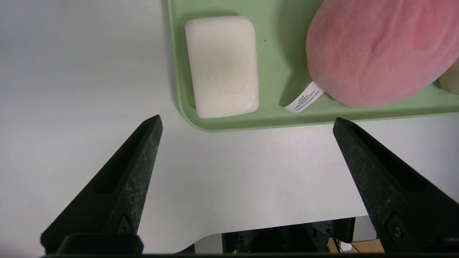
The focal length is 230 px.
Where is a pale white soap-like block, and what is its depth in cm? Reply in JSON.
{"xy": [220, 36], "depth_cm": 19.5}
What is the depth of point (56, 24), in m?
0.203
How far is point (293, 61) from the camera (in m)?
0.237
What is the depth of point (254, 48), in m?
0.204
